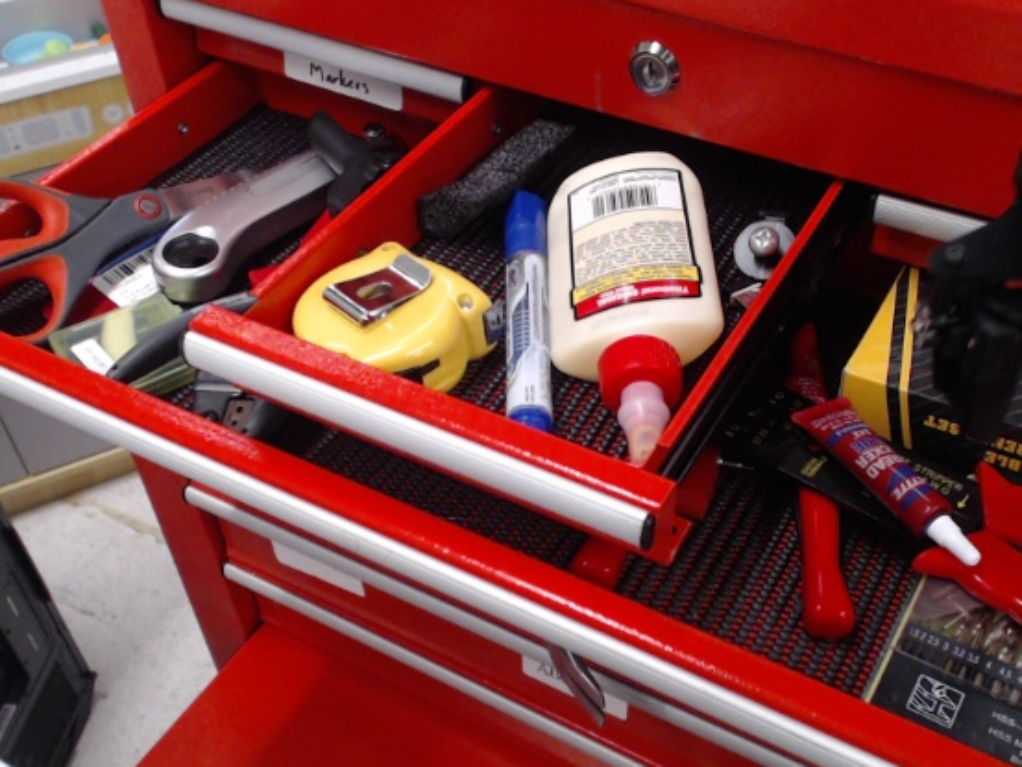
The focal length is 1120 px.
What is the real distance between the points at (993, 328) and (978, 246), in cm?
2.2
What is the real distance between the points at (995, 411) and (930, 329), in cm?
3.7
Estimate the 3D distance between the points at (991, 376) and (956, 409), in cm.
3.4
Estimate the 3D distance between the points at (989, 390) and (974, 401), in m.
0.005
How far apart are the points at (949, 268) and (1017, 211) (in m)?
0.033
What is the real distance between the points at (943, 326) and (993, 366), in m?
0.018
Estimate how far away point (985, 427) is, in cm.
32.9
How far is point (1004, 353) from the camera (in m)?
0.303
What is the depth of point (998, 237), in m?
0.298
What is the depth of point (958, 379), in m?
0.337
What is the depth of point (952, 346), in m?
0.317
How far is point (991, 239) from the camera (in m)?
0.298
